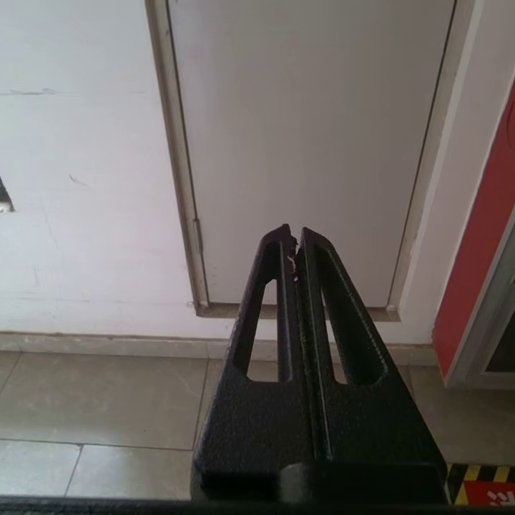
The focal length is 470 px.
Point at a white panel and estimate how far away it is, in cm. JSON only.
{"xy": [305, 143], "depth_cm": 99.1}
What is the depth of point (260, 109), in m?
0.947
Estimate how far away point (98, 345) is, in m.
1.440
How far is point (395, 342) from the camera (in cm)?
135.9
